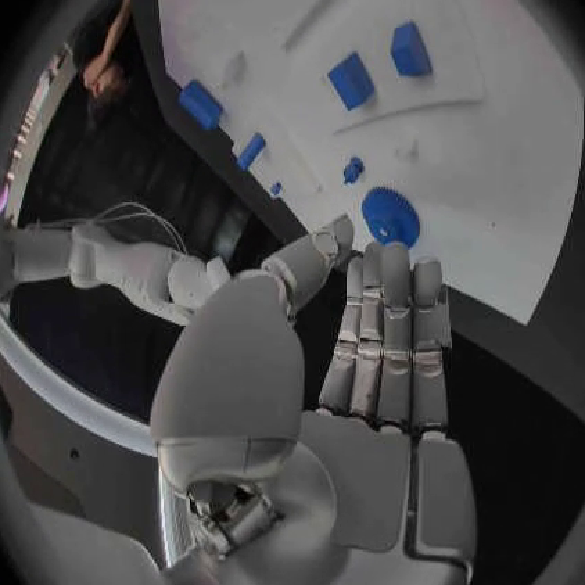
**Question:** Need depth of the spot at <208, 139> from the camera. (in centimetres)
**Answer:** Roughly 36.4 cm

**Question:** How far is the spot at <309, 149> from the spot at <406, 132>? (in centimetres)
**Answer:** Roughly 10.8 cm

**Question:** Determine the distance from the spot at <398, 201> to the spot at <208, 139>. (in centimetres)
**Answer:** Roughly 43.5 cm

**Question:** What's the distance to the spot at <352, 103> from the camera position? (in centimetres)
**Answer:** Roughly 7.8 cm

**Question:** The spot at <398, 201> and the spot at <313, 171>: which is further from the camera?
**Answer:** The spot at <313, 171>

